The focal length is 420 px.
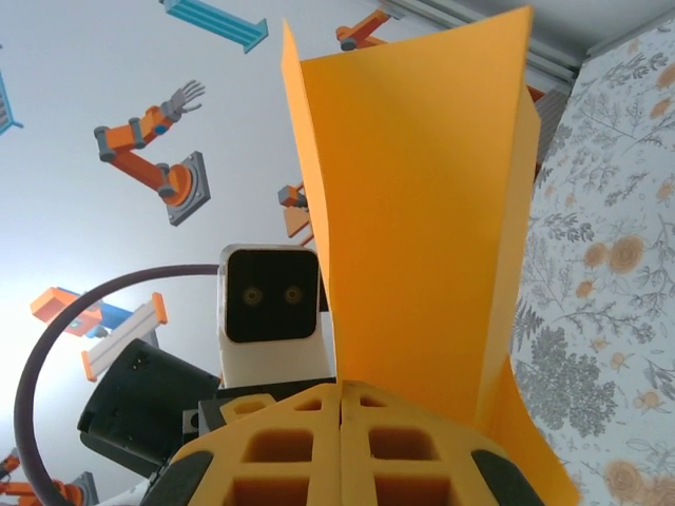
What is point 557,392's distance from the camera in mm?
426

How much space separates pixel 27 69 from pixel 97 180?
16.3cm

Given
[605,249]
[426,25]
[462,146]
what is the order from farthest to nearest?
[426,25], [605,249], [462,146]

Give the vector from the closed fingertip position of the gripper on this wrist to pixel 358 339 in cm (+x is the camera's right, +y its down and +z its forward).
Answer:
(0.5, -1.0, 2.2)

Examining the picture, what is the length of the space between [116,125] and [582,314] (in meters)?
0.63

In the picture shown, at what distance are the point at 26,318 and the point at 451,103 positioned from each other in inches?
22.88

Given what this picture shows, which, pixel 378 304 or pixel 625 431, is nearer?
pixel 378 304

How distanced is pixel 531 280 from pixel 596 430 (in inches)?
8.58

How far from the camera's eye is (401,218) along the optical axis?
0.11 metres

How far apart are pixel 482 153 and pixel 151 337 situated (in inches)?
22.31

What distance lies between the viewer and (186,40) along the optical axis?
1.996 feet

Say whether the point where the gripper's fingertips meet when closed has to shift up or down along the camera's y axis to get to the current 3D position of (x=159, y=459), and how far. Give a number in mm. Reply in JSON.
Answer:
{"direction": "down", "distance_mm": 77}

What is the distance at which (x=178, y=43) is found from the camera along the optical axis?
605mm

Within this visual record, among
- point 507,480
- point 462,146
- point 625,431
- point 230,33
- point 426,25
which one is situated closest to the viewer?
point 507,480

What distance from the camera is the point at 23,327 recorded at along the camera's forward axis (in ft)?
1.64

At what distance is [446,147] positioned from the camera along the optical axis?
10.9cm

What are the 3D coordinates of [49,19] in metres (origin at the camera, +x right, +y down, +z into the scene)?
(-0.383, -0.308, 0.546)

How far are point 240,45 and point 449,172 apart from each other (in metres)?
0.62

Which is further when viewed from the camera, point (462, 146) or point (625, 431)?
point (625, 431)

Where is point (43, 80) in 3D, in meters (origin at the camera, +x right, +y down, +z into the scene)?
(-0.388, -0.226, 0.543)

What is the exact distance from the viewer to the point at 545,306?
1.629 feet

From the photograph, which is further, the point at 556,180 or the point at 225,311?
the point at 556,180

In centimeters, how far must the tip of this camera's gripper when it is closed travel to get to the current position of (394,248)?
4.2

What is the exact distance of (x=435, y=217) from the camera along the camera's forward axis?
0.11m

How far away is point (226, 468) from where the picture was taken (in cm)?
6.0

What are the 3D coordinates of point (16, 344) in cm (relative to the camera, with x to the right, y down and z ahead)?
(-38.7, 11.1, 49.5)

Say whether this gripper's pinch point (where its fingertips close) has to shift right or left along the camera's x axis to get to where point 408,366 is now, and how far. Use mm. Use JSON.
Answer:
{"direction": "right", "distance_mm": 19}
